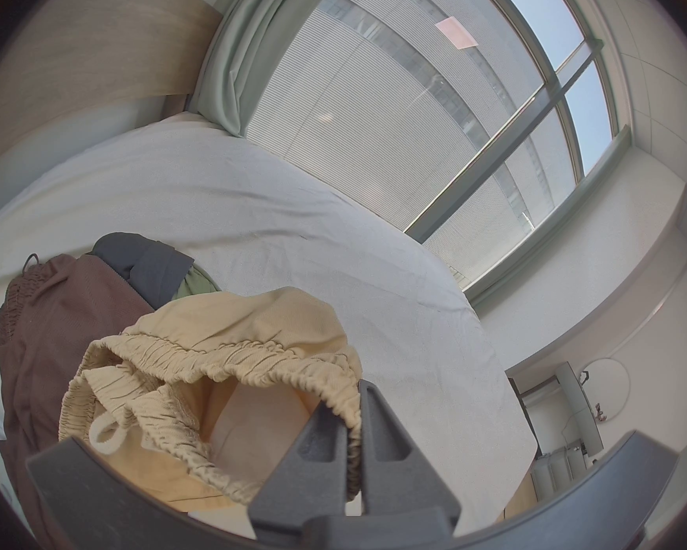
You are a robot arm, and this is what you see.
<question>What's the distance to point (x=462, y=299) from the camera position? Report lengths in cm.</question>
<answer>119.6 cm, roughly.</answer>
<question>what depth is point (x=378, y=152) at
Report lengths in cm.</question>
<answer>The camera is 109.1 cm from point (x=378, y=152).</answer>
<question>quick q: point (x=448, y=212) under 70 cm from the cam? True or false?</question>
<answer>False.</answer>
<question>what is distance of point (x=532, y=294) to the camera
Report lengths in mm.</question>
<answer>Close to 1434 mm.</answer>
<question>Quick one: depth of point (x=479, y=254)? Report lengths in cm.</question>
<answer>The camera is 164.4 cm from point (x=479, y=254).</answer>
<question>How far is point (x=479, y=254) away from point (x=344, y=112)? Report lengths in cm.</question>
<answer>160.0 cm or so.</answer>
